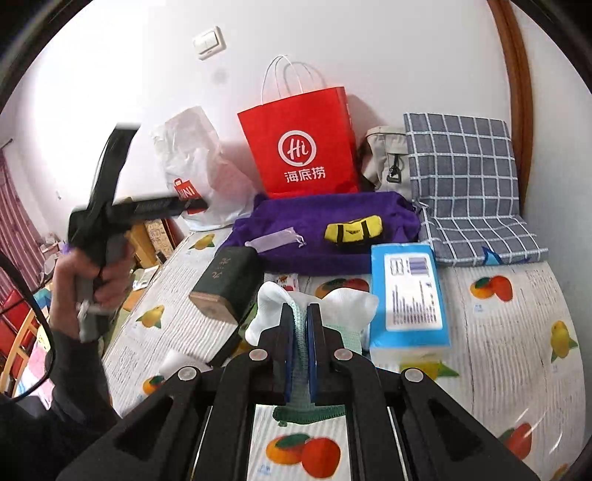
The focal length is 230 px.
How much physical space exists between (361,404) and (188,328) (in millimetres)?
388

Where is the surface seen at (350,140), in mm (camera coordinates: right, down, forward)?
(108, -241, 445)

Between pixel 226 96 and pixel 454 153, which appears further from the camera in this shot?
pixel 226 96

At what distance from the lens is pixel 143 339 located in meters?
0.354

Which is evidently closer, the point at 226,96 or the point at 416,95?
the point at 416,95

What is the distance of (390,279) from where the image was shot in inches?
10.37

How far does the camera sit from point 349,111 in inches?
18.86

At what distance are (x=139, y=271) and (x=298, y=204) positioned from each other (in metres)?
0.986

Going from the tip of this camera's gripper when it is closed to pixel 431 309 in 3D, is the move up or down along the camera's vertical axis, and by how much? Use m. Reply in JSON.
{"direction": "down", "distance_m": 0.027}

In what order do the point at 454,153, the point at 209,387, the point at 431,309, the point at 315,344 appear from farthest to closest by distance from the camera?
the point at 454,153 → the point at 431,309 → the point at 315,344 → the point at 209,387

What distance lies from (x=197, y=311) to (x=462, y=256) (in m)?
0.467

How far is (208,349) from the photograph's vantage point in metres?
0.316

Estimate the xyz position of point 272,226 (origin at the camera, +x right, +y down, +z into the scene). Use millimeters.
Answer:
(-64, -58, 526)

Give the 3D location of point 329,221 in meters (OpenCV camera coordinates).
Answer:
(0.063, -0.066, 0.485)

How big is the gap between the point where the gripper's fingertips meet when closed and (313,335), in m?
0.042

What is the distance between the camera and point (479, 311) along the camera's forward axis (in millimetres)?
240

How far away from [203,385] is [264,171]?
20.48 inches

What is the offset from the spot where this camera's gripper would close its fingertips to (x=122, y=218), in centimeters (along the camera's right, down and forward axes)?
(-16.2, -6.7, 3.0)

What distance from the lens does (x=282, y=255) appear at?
0.385m

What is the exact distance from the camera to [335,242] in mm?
402

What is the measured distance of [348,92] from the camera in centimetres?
44.8

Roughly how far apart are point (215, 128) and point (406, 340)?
0.689m

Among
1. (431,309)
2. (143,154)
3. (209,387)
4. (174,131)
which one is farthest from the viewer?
(143,154)

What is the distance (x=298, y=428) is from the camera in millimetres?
203

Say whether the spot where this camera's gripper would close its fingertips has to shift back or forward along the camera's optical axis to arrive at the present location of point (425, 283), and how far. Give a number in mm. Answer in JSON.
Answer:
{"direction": "forward", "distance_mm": 114}

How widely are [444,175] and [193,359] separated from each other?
53.9cm

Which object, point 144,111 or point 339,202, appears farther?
point 144,111
